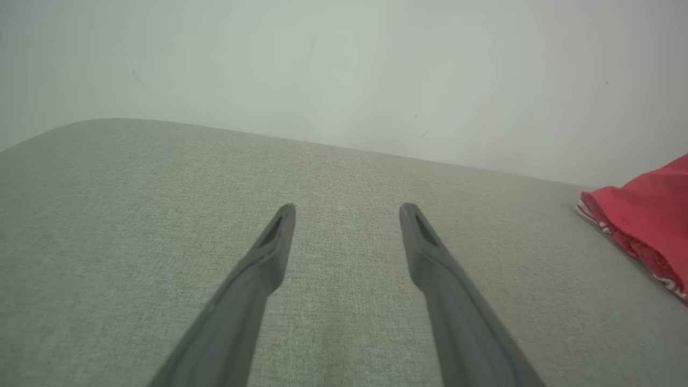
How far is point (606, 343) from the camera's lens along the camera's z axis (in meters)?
0.192

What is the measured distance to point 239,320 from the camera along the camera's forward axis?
0.065 meters

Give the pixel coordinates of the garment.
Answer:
(645,215)

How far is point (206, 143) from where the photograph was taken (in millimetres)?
325

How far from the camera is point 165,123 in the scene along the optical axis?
1.238ft

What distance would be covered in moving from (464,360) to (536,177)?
2.552 ft

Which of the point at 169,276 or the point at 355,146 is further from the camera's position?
the point at 355,146

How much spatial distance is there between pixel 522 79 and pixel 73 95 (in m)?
0.892

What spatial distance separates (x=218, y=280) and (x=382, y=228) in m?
0.144

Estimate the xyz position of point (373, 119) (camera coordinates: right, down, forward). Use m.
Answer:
(0.061, -0.185, 0.551)

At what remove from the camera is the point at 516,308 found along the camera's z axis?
0.660 feet

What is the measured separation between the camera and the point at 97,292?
0.497ft

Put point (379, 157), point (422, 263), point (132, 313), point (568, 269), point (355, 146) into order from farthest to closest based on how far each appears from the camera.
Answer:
point (355, 146)
point (379, 157)
point (568, 269)
point (132, 313)
point (422, 263)

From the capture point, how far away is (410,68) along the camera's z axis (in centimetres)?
50.2

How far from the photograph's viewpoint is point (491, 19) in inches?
18.23

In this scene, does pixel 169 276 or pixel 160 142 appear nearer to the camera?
pixel 169 276

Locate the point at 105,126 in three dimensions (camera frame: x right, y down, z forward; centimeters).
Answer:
(-32.7, -10.8, 33.6)

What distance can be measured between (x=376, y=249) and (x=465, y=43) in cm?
48.0
